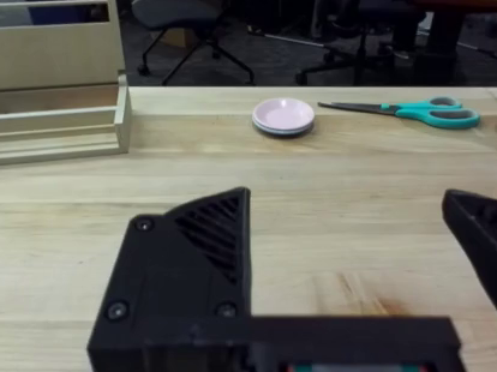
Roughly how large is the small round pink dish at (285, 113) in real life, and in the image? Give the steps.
Physical size ≈ 8.0 cm
Edges: (252, 114), (313, 114)
Apparent size = 313 − 252 = 61 px
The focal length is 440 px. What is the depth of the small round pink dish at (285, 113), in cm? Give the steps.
Depth = focal length × physical size ÷ apparent size = 440 × 8.0 ÷ 61 = 57.7 cm
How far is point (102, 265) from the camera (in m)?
0.38
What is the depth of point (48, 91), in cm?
57.4
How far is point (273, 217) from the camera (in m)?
0.43
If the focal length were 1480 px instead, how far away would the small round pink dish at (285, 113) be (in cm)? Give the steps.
Depth = focal length × physical size ÷ apparent size = 1480 × 8.0 ÷ 61 = 194.1 cm
